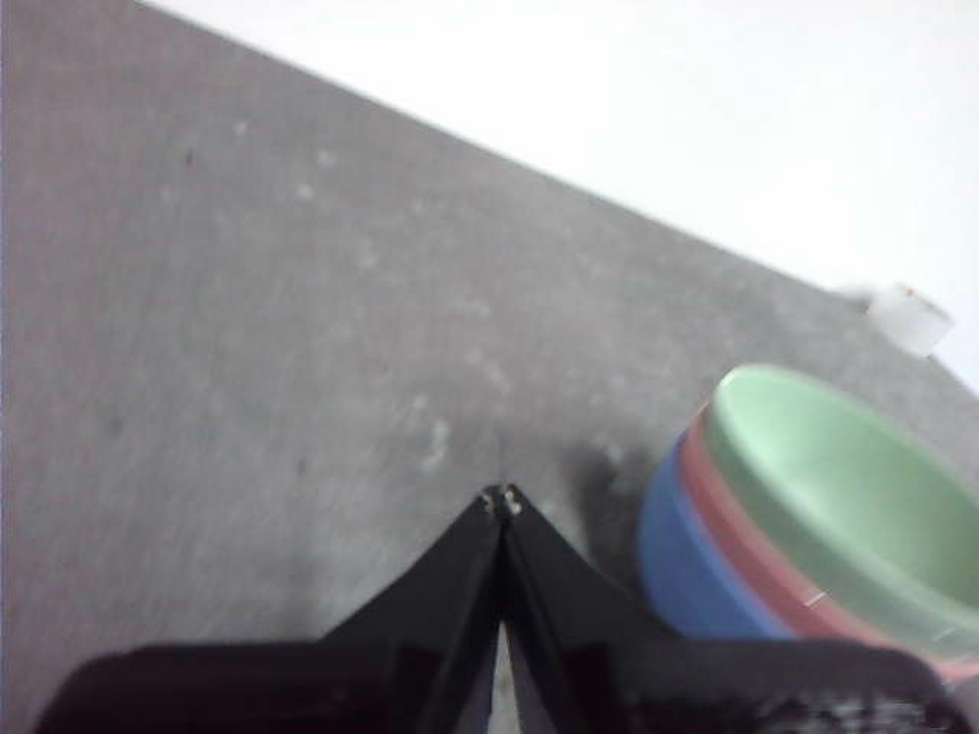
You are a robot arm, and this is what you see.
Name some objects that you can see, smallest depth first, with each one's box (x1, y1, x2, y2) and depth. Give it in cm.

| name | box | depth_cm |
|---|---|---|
| pink bowl | [681, 408, 979, 680] | 24.7 |
| blue bowl | [638, 436, 795, 639] | 28.4 |
| green bowl | [705, 365, 979, 661] | 36.3 |

